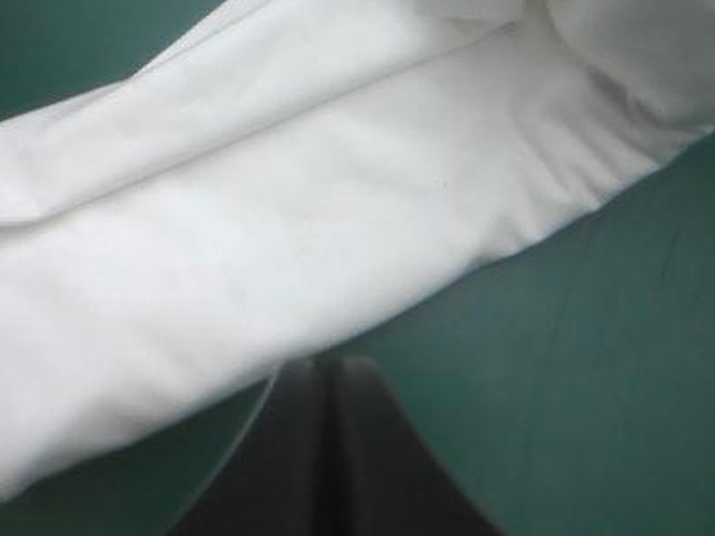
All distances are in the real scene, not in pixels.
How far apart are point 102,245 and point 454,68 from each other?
6.07 inches

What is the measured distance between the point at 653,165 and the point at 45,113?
0.798 feet

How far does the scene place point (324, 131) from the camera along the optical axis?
1.116 feet

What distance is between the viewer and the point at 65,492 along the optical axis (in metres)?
0.349

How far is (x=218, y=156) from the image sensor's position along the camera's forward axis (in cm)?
34.1

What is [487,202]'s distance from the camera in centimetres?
34.8

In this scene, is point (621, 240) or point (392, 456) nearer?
point (392, 456)

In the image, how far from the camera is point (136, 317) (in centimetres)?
32.9

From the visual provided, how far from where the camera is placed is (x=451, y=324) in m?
0.353

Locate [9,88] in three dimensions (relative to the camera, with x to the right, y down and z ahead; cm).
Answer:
(-14.4, -7.4, 35.8)

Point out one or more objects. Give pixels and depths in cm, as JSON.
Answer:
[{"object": "flat T-shirt", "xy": [245, 254], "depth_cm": 33.9}]

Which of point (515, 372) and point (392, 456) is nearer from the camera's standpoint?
point (392, 456)

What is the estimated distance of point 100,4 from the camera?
0.360 metres

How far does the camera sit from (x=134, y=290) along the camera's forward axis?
1.086ft

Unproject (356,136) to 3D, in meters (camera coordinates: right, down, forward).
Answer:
(0.000, -0.051, 0.342)

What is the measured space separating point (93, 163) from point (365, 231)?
107 millimetres

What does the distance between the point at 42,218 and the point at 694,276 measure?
9.95 inches
